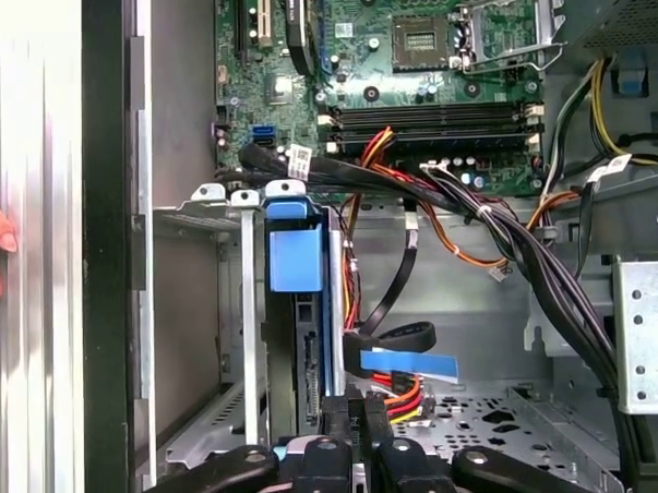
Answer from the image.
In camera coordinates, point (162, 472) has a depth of 17.7cm.
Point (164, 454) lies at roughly 19.5cm from the camera.
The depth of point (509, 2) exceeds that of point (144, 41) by 13.2cm.
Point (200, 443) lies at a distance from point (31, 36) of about 37.2cm.
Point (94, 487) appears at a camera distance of 17.2cm.
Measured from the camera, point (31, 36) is 36.6cm away.
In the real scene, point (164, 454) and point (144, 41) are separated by 18.2cm, point to point.
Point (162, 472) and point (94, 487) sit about 2.6cm from each other.
